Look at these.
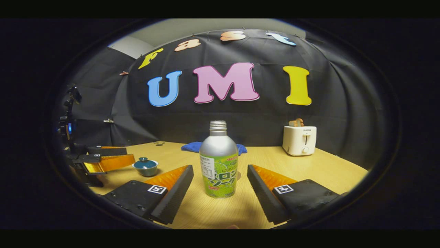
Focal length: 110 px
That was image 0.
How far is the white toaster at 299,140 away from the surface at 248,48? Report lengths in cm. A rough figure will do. approximately 66 centimeters
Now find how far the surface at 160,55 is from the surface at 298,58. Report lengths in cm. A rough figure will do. approximately 102 centimeters
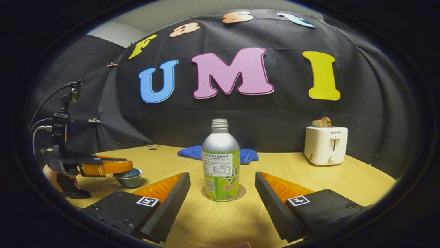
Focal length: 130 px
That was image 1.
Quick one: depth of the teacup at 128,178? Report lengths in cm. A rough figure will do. approximately 22 centimeters
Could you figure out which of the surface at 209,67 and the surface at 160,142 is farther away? the surface at 160,142
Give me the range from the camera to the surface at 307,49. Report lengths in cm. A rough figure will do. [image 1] approximately 42 centimeters
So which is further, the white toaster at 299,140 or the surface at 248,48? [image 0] the surface at 248,48
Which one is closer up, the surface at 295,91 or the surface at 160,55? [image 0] the surface at 295,91
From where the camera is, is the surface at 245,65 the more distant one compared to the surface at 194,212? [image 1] yes
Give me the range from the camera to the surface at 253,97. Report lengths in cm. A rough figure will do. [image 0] approximately 58 centimeters
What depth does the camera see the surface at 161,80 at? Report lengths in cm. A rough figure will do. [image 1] approximately 63 centimeters
